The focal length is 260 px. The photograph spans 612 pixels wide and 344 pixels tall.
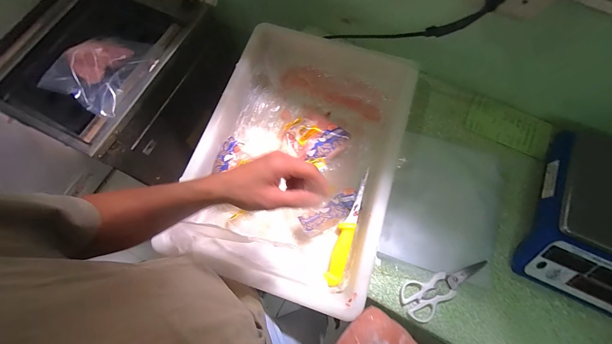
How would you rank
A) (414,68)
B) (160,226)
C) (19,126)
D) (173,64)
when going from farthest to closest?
(19,126) > (173,64) > (414,68) > (160,226)

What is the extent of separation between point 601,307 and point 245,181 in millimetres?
713

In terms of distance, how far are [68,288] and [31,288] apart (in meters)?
0.024

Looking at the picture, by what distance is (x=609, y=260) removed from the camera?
1.554ft

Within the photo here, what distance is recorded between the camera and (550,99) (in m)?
0.679

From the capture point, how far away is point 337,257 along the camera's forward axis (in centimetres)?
55.1

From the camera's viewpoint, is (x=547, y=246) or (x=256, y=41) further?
(x=256, y=41)

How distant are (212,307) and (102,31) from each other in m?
0.906

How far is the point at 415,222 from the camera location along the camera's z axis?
587 mm

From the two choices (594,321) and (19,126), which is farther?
(19,126)

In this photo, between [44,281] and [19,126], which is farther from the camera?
[19,126]

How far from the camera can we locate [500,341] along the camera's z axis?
517mm

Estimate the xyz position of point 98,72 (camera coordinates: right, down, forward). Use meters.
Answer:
(-0.535, -0.256, 0.684)

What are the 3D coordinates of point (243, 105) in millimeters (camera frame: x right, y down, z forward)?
(-154, -163, 650)

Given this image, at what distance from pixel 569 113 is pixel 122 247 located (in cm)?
99.0

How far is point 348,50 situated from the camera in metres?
0.669

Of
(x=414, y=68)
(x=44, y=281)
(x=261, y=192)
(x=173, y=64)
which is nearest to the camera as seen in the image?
(x=44, y=281)

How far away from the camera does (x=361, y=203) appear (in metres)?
0.582

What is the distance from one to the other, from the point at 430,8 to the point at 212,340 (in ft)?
2.871

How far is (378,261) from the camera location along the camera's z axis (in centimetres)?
53.5

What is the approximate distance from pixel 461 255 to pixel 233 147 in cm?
54.7

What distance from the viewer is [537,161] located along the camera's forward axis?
2.086ft

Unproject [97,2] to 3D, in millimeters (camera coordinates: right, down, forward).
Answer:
(-627, -509, 796)
